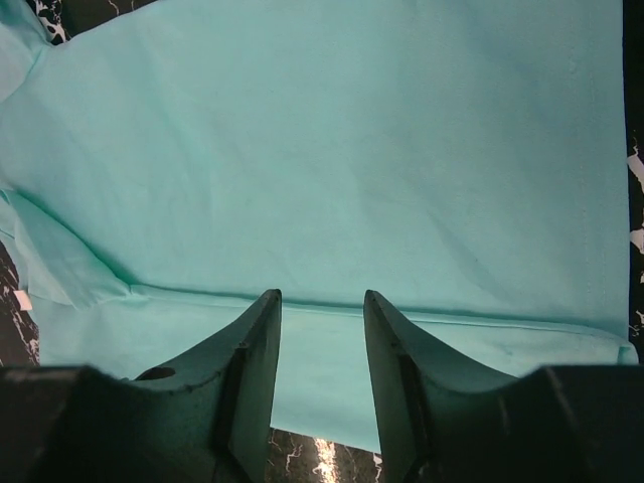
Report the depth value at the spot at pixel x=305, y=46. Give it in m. 0.220
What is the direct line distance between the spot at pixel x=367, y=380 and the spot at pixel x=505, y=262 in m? 0.129
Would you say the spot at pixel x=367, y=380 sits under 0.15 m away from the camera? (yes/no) no
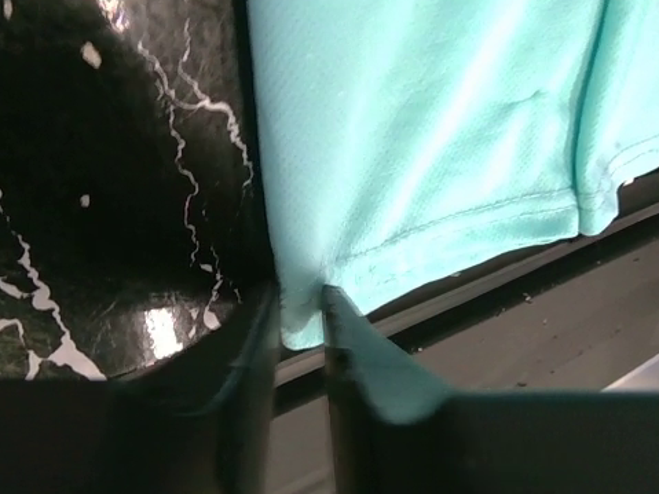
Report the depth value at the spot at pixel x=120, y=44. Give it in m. 0.097
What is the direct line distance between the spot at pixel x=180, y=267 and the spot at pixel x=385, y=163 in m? 0.063
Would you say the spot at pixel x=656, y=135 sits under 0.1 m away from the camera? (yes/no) no
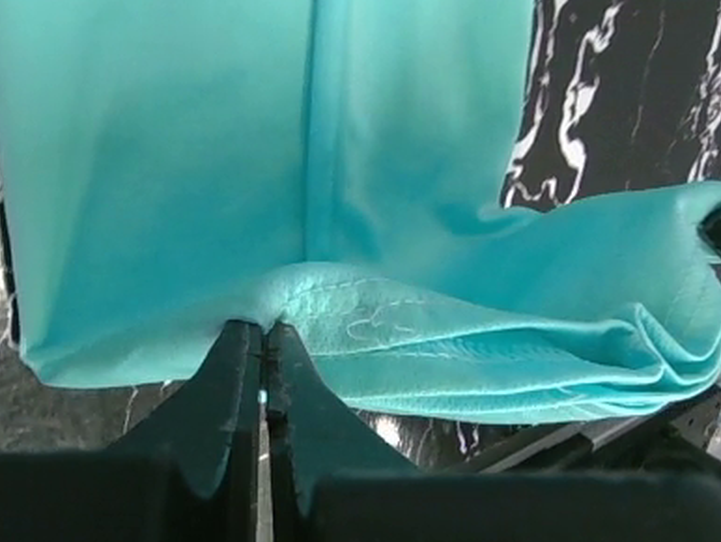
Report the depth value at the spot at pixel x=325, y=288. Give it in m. 0.159
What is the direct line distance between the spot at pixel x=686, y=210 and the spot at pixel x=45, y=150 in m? 0.195
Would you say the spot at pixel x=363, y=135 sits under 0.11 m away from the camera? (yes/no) no
